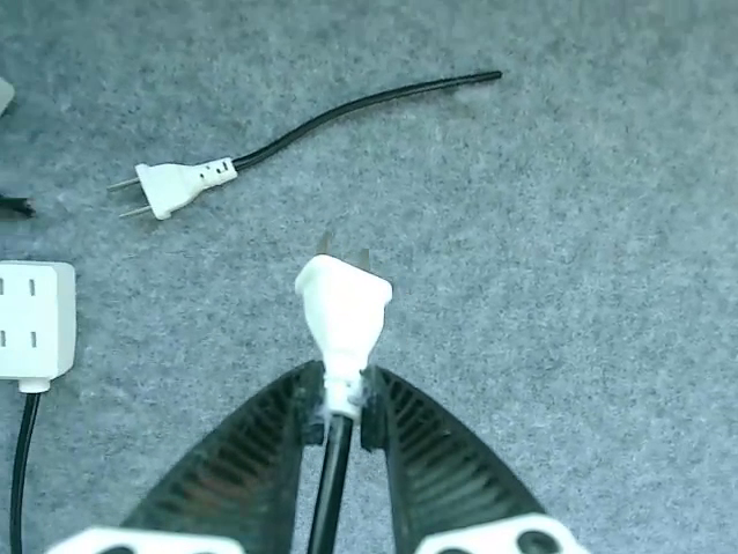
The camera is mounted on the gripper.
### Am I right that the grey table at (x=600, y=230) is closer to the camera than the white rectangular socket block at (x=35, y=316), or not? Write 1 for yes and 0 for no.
0

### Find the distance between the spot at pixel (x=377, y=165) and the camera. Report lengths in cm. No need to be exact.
24 cm

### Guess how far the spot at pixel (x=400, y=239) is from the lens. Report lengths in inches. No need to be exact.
10 in

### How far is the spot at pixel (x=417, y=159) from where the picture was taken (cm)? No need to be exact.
24 cm

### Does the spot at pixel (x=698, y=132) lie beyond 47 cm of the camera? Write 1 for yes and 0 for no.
0

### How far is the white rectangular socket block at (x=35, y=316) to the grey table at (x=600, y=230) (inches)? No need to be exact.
10 in

